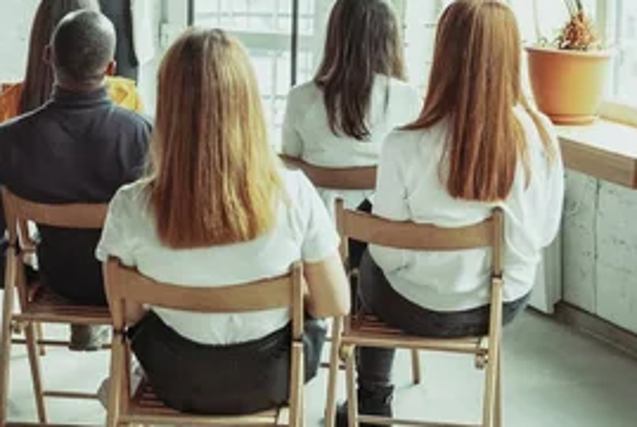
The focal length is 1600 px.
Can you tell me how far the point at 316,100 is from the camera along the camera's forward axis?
4.56 metres

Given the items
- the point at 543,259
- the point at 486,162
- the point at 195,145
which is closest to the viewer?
the point at 195,145

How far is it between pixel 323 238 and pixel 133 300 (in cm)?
43

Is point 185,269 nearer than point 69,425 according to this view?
Yes

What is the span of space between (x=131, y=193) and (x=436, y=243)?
0.80 m

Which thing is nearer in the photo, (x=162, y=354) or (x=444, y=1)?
(x=162, y=354)

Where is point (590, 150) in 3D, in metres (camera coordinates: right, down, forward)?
(0.90, -0.21, 5.35)

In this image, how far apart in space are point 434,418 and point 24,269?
1.38 meters

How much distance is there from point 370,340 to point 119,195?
2.92 ft

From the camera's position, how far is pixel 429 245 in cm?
378

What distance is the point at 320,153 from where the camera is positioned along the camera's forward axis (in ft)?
15.0

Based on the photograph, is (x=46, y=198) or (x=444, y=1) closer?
(x=46, y=198)

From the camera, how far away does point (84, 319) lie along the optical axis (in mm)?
3967

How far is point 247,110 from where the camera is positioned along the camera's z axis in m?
3.31

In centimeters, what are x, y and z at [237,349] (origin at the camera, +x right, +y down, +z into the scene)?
(-17, 29, 340)

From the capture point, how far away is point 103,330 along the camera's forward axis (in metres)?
5.33

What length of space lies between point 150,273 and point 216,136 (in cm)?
33

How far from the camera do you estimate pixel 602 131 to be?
5623mm

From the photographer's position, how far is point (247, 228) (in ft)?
10.8

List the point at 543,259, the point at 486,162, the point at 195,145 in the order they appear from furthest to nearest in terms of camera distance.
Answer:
the point at 543,259 > the point at 486,162 > the point at 195,145

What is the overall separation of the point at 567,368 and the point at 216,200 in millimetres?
2319

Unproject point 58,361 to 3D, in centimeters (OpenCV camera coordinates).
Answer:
(-84, 48, 517)

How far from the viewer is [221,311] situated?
10.5 ft
